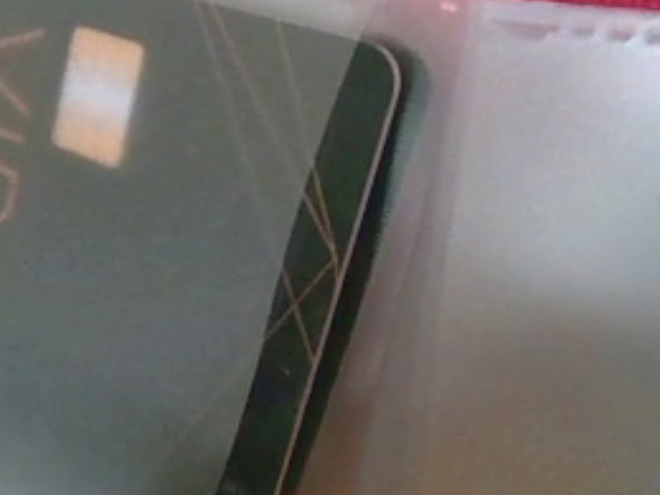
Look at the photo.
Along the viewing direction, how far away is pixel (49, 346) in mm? 95 mm
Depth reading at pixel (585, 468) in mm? 76 mm
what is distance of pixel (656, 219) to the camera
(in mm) 72 mm
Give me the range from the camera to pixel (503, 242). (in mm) 77 mm
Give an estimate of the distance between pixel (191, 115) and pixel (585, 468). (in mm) 42 mm
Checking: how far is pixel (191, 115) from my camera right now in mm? 86 mm
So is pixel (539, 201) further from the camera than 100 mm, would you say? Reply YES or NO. NO
